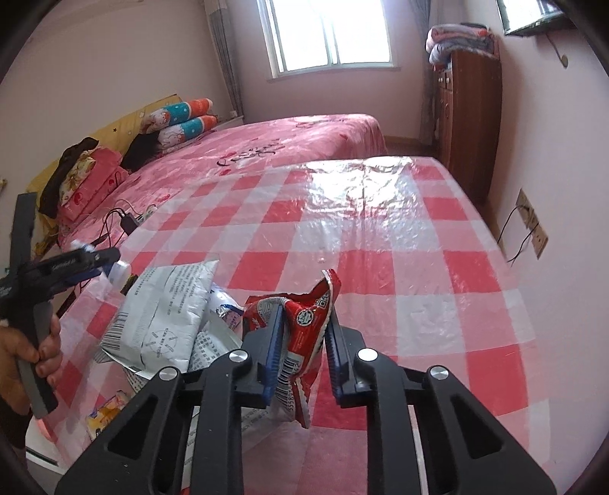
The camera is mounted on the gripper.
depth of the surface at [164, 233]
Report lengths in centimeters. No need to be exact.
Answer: about 36 cm
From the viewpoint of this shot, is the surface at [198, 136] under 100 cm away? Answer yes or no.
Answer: no
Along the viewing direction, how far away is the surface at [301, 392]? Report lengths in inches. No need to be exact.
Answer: about 4 in
